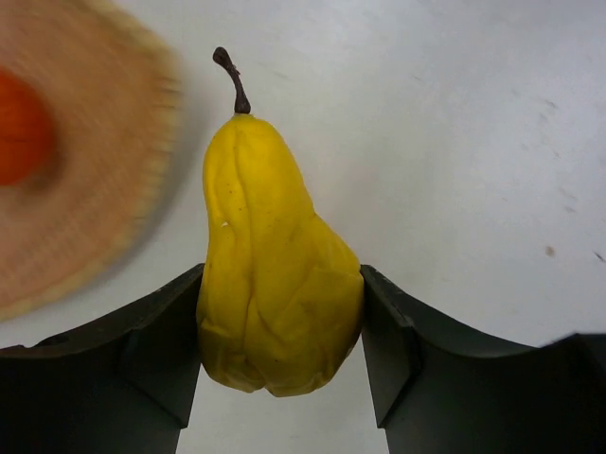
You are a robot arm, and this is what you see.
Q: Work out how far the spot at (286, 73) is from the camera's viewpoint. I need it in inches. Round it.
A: roughly 8 inches
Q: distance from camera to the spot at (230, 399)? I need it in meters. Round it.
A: roughly 0.26 meters
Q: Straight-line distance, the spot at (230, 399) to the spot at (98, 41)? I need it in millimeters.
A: roughly 237 millimeters
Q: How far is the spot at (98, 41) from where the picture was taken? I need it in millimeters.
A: roughly 188 millimeters
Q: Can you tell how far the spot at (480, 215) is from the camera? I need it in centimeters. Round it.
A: roughly 21 centimeters
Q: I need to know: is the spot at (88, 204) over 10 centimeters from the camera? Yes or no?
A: yes
